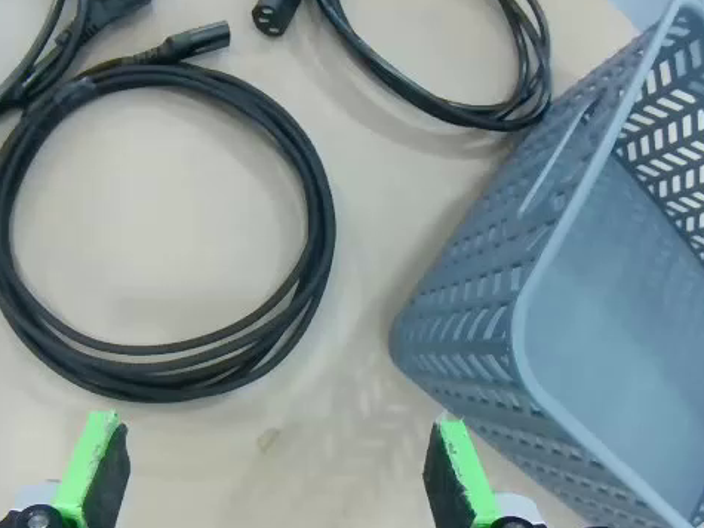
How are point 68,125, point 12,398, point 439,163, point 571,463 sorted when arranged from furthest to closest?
point 439,163, point 68,125, point 12,398, point 571,463

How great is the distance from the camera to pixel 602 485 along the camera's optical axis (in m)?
0.18

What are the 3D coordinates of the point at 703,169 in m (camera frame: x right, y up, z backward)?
(0.219, 0.061, -0.284)

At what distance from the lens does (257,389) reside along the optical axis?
244 millimetres

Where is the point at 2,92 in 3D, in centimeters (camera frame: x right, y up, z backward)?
(-16.4, 8.2, -20.8)

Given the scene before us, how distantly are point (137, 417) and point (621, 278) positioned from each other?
29.1 cm

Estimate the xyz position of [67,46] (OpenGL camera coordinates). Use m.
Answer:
(-0.137, 0.106, -0.221)

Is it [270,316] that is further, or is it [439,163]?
[439,163]

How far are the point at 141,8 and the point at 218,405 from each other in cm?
21.0

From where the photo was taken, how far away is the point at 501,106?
303 millimetres

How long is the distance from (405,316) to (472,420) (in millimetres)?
61

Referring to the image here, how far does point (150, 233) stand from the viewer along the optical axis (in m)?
0.24

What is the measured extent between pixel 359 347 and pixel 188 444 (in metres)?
0.09

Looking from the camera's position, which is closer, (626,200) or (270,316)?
(270,316)

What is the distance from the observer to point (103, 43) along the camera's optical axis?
9.60 inches

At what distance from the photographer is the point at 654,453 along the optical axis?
1.012 feet

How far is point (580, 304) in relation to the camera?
303 mm

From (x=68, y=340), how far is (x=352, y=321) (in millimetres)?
135

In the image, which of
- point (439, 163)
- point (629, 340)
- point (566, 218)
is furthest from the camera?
point (629, 340)

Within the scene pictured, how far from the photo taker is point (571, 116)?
0.773 ft

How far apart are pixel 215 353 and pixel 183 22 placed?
0.567ft

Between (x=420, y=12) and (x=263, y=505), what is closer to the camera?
(x=263, y=505)

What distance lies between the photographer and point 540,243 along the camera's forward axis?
0.16m
